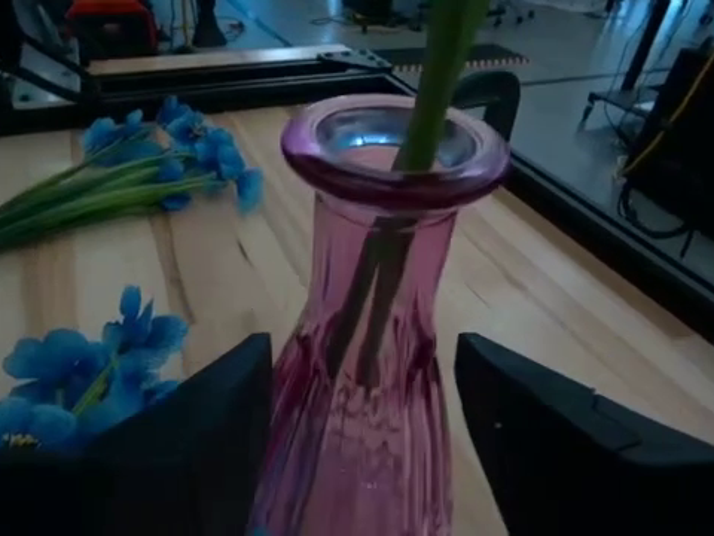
Checking: how far is the pink vase at pixel [375, 311] from my camera right now?
83 mm
Can you tell how far the spot at [521, 210] is from the camera?
343 mm
What is the range offset of the spot at [344, 88] behind the spot at [452, 271]?
191 mm
Depth difference? the spot at [653, 115] vs. the spot at [54, 113].
1627 mm
Out of the spot at [235, 448] and the spot at [308, 33], which is closer in?
The spot at [235, 448]
